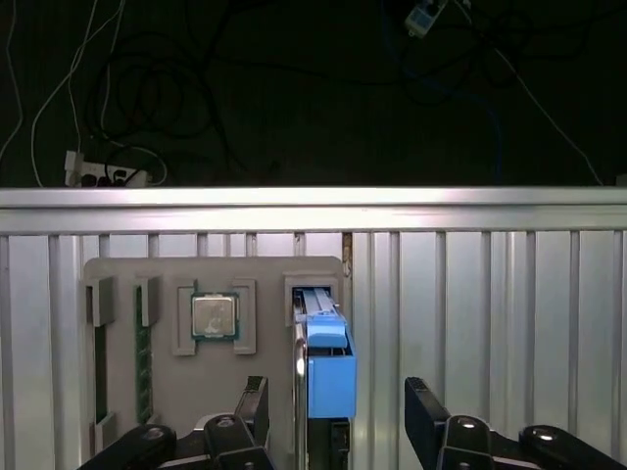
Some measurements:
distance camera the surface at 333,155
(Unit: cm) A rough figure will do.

114 cm

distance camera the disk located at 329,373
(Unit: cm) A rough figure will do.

16 cm

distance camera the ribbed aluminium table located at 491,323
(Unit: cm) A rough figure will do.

33 cm

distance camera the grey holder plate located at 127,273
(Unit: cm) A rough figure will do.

30 cm

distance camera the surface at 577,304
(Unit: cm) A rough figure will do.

33 cm

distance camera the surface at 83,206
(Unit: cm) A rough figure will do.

31 cm

